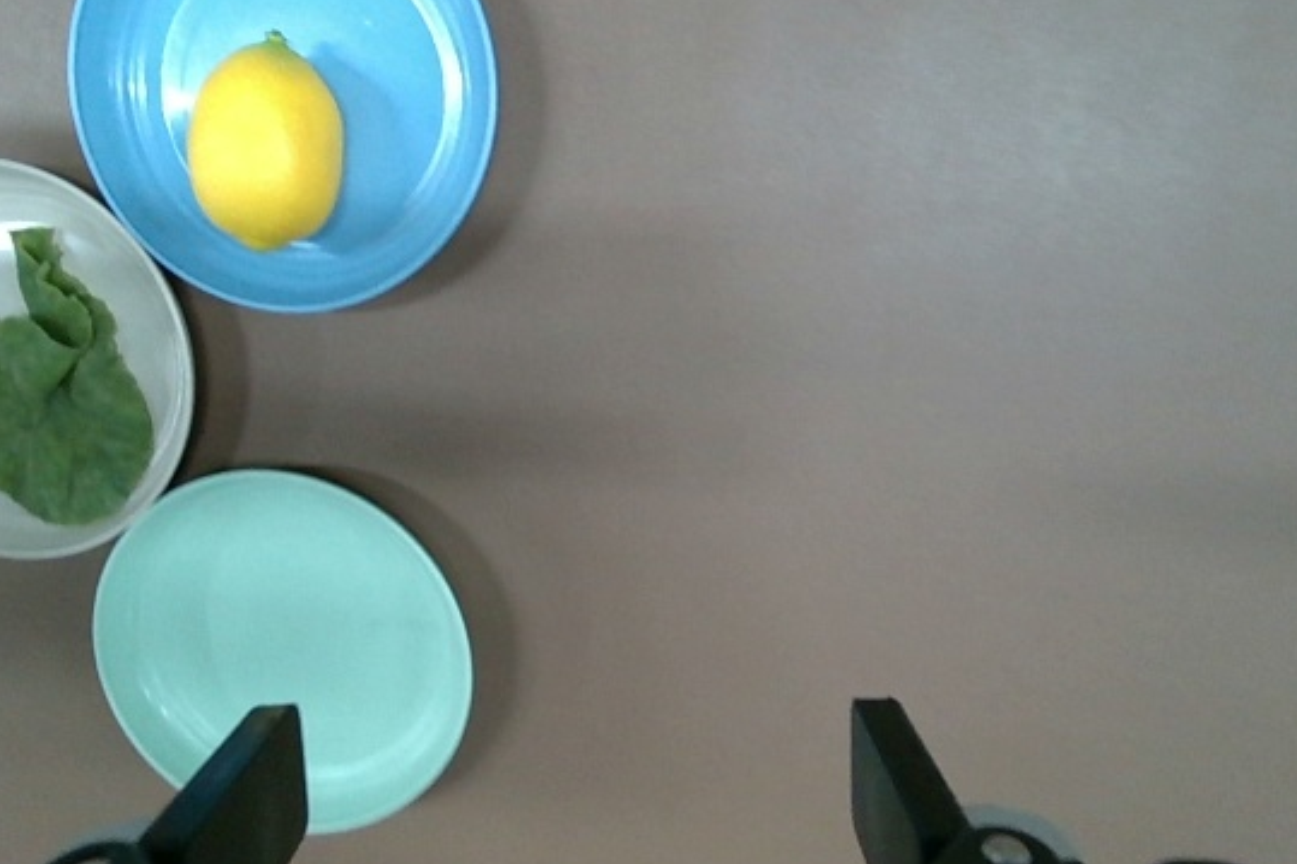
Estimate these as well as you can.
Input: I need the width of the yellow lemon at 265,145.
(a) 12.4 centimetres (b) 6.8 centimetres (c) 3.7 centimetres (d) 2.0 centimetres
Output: b
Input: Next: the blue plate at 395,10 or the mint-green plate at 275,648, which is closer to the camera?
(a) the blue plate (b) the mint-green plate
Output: a
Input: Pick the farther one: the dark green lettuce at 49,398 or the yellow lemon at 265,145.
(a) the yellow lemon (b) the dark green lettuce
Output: b
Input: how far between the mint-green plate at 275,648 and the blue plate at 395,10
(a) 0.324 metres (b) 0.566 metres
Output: a
